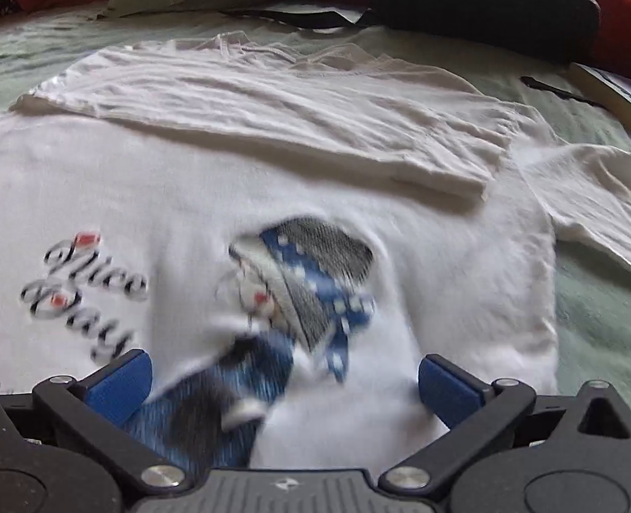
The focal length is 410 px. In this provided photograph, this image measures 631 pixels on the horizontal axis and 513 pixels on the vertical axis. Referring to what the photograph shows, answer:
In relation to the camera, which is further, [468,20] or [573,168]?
[468,20]

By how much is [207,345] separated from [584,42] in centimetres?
62.7

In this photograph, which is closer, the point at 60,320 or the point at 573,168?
the point at 60,320

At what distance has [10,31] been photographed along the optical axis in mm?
616

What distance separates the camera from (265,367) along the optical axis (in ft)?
0.477

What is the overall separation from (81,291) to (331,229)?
0.118 m

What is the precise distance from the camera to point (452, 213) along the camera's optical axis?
0.210 m

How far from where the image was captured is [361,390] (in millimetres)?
142

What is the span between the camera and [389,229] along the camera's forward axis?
0.198 meters

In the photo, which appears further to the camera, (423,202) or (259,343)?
(423,202)

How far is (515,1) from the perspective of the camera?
41.8 cm

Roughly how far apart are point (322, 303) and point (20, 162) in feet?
0.767

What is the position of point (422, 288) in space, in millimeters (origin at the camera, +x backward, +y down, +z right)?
(-175, 14, 46)

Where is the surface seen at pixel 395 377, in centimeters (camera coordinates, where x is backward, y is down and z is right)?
(-14.6, 4.4, 3.0)

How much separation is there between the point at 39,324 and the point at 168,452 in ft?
0.275

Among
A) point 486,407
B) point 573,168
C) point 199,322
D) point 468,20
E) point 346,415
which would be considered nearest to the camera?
point 486,407

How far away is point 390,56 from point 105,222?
0.351m

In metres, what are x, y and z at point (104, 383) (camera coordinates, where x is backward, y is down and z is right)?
(-0.095, 0.033, -0.055)

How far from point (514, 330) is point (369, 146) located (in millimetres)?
141

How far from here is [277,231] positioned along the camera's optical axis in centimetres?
19.4

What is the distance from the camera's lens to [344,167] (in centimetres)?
23.4

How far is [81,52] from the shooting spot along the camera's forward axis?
436 millimetres

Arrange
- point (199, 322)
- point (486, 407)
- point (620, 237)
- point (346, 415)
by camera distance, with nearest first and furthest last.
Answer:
point (486, 407) → point (346, 415) → point (199, 322) → point (620, 237)
